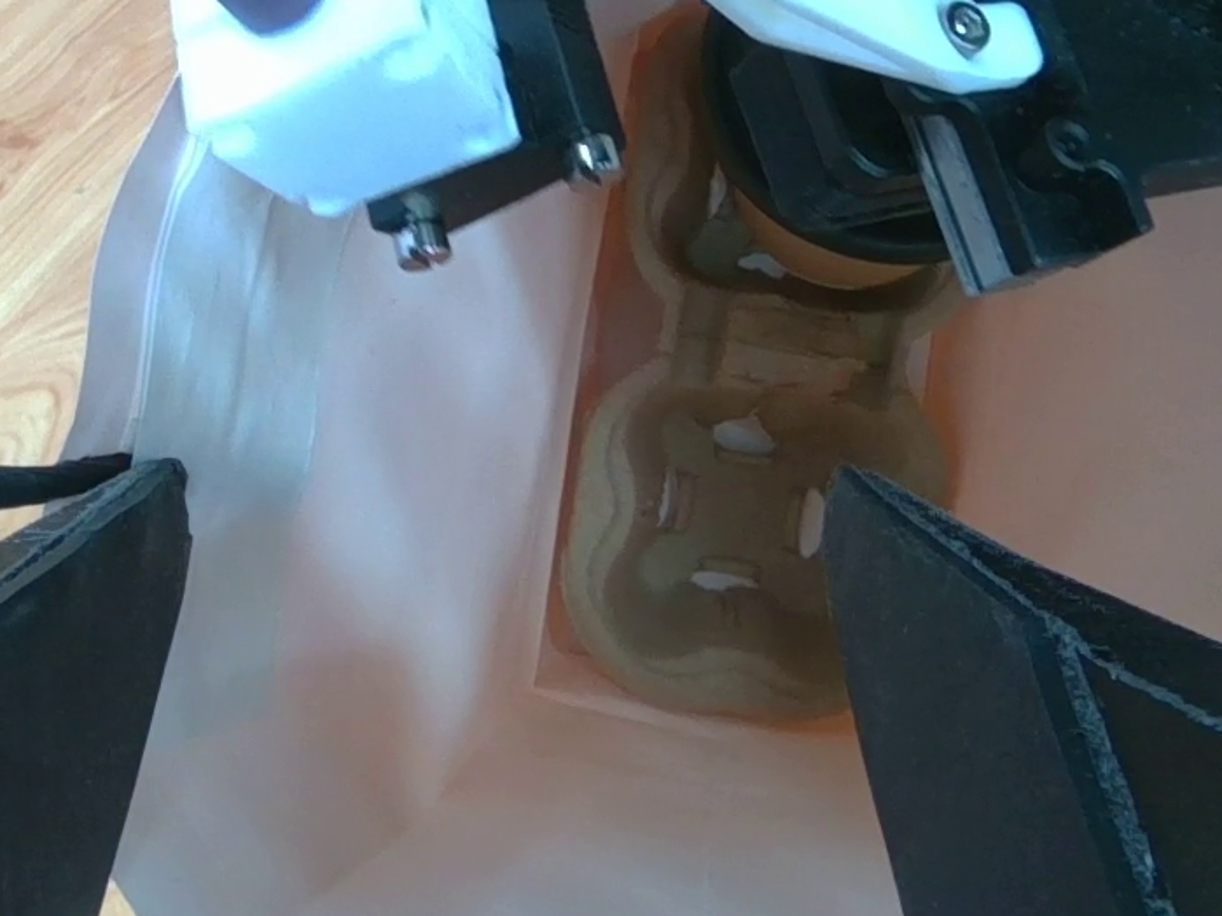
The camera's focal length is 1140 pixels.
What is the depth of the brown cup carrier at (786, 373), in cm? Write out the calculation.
Real size ≈ 10.0 cm
Opposite edges: (586, 345), (912, 392)
Size in the image = sqrt((912 - 586)^2 + (392 - 345)^2) = 329 px
Depth = focal length * real size / size in the image = 1140 * 10.0 / 329 = 34.7 cm
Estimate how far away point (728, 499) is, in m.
0.350
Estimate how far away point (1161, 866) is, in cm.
7.2
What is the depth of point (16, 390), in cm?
41.7
